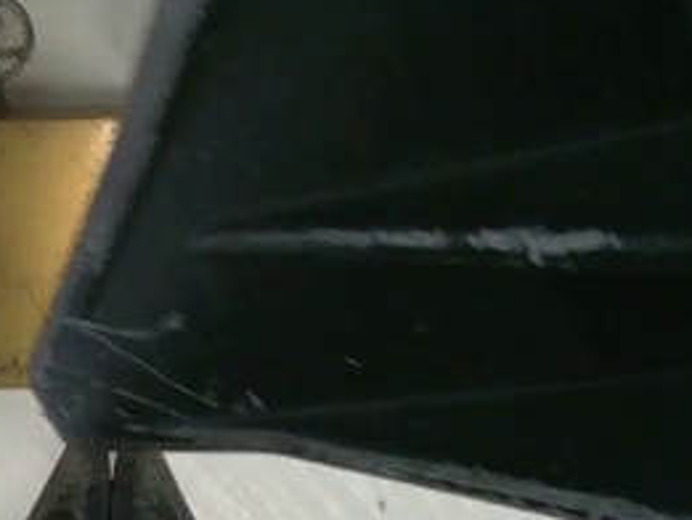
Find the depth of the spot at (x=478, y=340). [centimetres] Around 9.6 cm
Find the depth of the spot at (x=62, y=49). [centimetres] Around 20.7 cm
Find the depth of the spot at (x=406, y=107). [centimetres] Around 8.6 cm
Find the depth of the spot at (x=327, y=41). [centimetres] Around 8.6 cm
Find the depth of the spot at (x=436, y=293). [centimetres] Around 9.5 cm
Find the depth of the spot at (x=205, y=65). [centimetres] Around 9.0 cm
